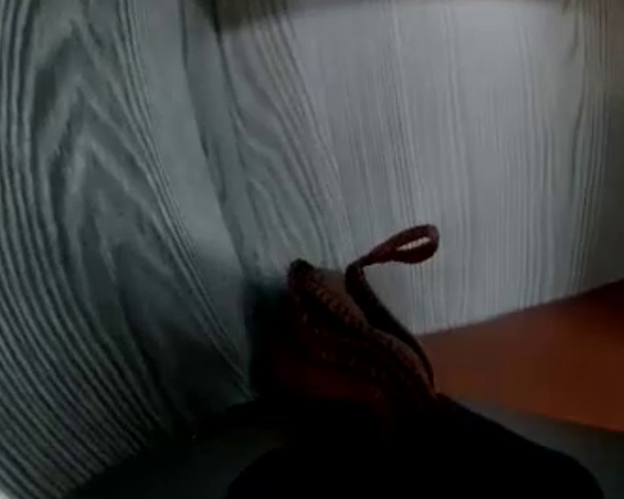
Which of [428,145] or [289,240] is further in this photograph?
[289,240]

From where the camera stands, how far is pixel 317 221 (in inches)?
5.98

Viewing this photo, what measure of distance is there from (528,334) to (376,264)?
0.331 ft

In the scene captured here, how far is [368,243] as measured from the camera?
0.154m

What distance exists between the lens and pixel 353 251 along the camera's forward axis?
15.7 cm

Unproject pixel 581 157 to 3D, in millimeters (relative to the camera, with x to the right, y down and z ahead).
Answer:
(152, -57, 111)

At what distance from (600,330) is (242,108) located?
0.231 m

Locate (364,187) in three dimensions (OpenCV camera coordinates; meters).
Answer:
(0.026, -0.032, 0.143)

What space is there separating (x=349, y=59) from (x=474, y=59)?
6.2 cm

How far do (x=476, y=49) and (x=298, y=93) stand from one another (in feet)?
0.295

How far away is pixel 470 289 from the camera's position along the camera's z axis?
155 millimetres

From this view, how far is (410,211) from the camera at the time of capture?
0.144 metres

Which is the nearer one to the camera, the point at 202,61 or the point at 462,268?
the point at 202,61

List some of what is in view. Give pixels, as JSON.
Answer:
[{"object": "cloth", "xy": [347, 328]}]

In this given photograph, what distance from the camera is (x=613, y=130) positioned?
0.098 m

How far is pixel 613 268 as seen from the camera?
0.407ft

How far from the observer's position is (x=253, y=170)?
0.474 ft
